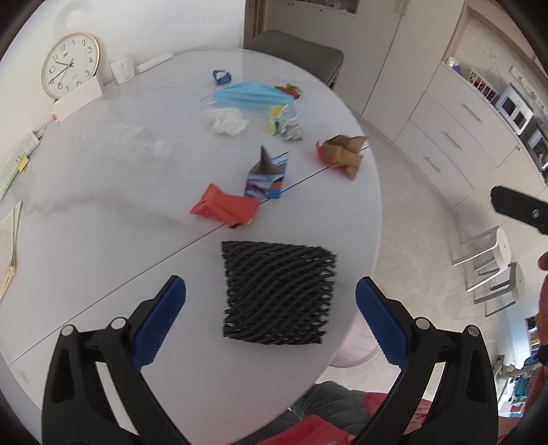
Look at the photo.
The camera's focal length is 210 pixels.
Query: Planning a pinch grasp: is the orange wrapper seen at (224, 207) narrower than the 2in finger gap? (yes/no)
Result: Yes
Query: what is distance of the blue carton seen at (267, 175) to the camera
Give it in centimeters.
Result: Depth: 25.3cm.
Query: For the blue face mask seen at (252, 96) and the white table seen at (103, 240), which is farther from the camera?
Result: I'd go with the blue face mask.
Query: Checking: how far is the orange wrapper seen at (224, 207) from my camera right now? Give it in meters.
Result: Around 0.260m.
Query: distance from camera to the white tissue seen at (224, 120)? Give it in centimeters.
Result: It's roughly 32.8cm from the lens.
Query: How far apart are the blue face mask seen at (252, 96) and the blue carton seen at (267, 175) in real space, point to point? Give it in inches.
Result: Just about 9.0in.
